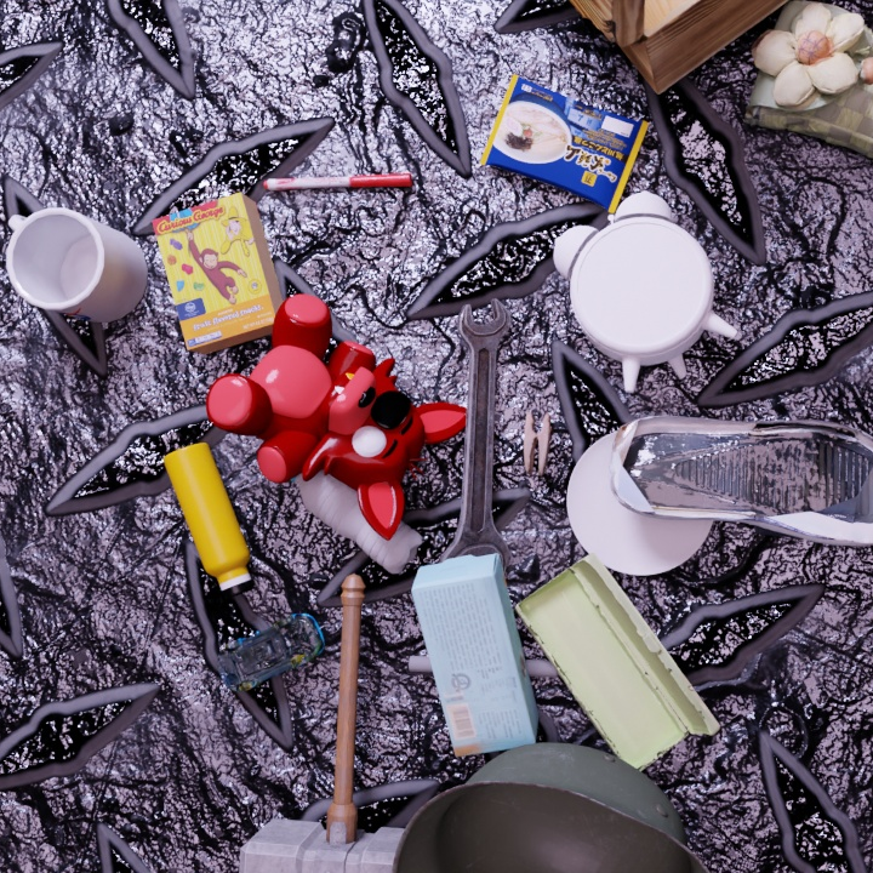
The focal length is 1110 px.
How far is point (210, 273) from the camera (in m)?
1.025
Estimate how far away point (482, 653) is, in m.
0.958
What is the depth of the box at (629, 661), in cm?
97.9
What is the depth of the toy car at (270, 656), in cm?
103.6
